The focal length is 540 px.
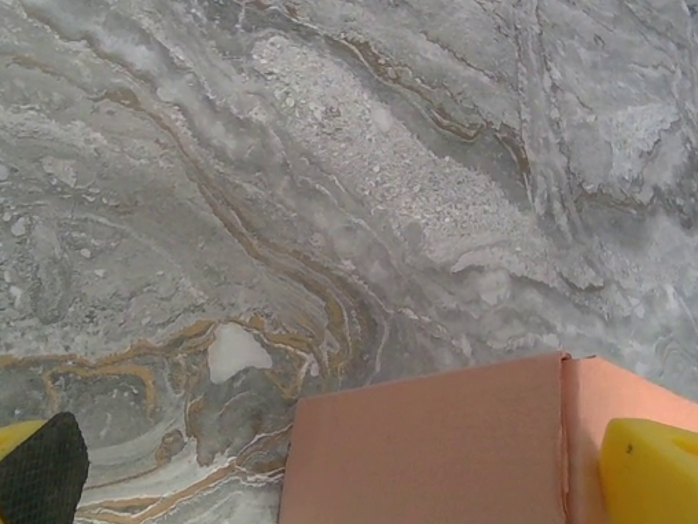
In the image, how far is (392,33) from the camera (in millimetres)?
263

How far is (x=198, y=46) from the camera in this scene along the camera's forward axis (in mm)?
194

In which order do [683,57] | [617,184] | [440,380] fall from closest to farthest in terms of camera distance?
[440,380] < [617,184] < [683,57]

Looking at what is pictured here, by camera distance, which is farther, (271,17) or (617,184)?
(617,184)

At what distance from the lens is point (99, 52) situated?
17.1 centimetres

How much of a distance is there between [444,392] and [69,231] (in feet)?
0.368

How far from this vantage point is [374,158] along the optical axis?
0.231 m

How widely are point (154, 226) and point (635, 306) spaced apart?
0.279 metres

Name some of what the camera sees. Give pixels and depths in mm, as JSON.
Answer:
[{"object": "box", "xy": [429, 469], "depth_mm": 117}]

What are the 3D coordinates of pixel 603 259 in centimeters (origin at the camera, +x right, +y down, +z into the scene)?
(14.7, -0.2, 31.7)

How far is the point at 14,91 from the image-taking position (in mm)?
152

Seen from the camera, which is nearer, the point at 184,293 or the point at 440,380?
the point at 440,380

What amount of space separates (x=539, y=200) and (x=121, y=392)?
0.234 m

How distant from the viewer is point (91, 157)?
16.0cm

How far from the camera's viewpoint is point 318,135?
0.710ft

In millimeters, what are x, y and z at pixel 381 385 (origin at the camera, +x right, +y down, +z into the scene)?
(8, 32, 143)

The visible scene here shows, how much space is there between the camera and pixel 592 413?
99mm

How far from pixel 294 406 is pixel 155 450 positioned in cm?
4.6
